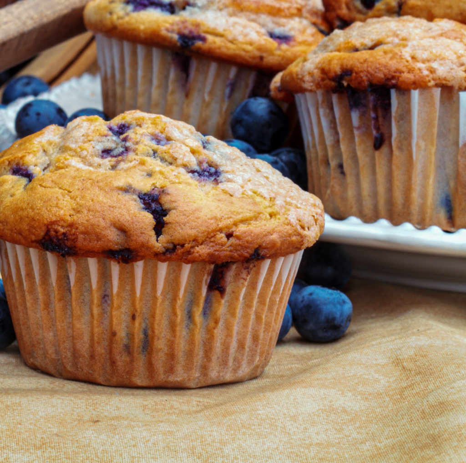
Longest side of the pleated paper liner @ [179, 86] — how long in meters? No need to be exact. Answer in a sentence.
From one end to the other, the pleated paper liner @ [179, 86] is roughly 0.06 m.
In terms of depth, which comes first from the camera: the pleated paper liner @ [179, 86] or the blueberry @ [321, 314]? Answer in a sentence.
Comparing the pleated paper liner @ [179, 86] with the blueberry @ [321, 314], the nearer to the camera is the blueberry.
